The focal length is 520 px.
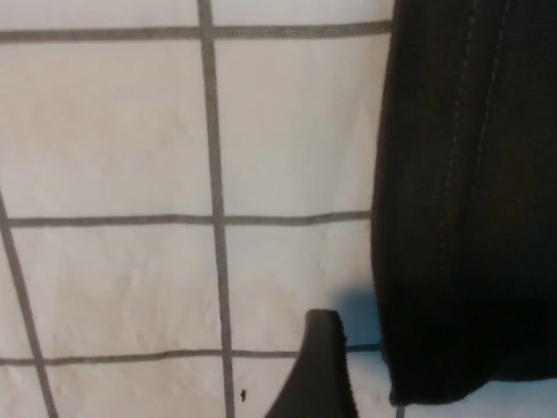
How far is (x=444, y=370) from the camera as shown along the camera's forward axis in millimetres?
135

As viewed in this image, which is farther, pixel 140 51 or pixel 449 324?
pixel 449 324

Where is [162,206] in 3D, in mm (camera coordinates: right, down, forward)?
(-26, 0, 117)

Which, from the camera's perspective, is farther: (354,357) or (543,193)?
(543,193)

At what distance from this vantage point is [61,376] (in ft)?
0.454

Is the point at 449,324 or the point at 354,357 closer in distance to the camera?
the point at 354,357

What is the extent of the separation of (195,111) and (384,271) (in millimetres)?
58

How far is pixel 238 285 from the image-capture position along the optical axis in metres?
0.128

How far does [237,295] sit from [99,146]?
4.8 centimetres

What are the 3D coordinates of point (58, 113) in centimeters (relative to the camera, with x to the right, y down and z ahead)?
(-4.5, -1.9, 10.7)

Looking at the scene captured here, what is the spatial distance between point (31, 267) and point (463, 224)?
10.1 cm

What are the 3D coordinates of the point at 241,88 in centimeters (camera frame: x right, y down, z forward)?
(-0.7, -2.4, 10.7)

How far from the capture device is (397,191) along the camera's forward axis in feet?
0.385

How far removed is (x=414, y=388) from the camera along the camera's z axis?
0.449ft

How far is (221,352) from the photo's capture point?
0.138m

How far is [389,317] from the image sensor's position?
13.1 centimetres

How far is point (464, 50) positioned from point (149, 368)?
0.108 meters

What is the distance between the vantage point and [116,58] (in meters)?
0.103

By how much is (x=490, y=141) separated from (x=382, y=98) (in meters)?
0.025

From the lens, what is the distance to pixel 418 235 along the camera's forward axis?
0.121 meters

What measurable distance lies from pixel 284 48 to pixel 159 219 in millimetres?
47
